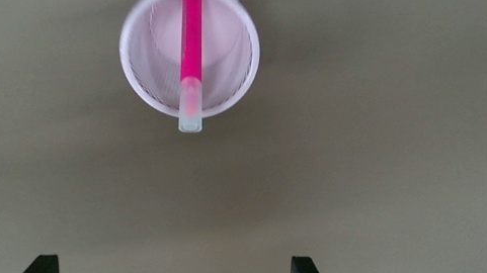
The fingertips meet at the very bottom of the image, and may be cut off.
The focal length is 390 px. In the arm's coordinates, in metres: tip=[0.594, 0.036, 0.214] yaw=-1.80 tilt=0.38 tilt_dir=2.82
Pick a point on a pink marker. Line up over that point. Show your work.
Pink marker: pixel (190, 114)
Where the gripper would land: (191, 133)
Error right in the image ≈ 0.000 m
Error up in the image ≈ 0.014 m
Image right, in the arm's axes = (cos(yaw), sin(yaw)) = (cos(-1.80), sin(-1.80)) = (-0.227, -0.974)
Image up, in the arm's axes = (-sin(yaw), cos(yaw)) = (0.974, -0.227)
Move = error right · image right + error up · image up = 0.000 · (-0.227, -0.974) + 0.014 · (0.974, -0.227) = (0.014, -0.003) m
Target = tip + move = (0.594, 0.036) + (0.014, -0.003) = (0.608, 0.033) m
Distance to move = √(0.014² + (-0.003)²) = 0.014 m
Lined up to begin with (within 0.02 m)? 0.014 < 0.02, so yes
